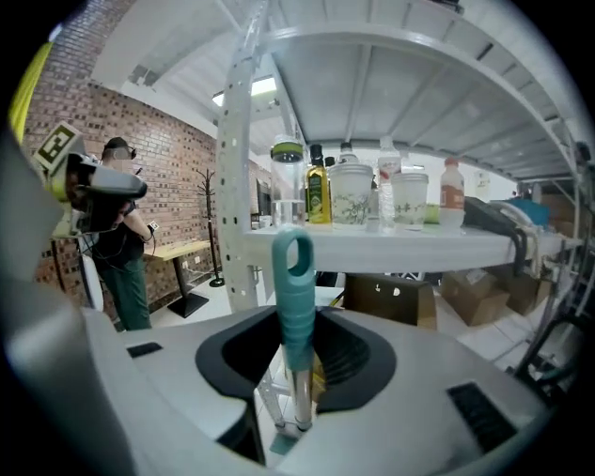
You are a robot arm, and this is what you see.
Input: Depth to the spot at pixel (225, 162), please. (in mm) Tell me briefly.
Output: Its depth is about 190 mm.
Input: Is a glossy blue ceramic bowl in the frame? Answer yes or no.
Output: No.
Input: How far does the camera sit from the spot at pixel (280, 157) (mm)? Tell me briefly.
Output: 239 mm.
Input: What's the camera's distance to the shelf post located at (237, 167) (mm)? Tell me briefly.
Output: Close to 187 mm.
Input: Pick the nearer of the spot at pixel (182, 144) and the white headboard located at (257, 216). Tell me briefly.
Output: I can't spot any white headboard.
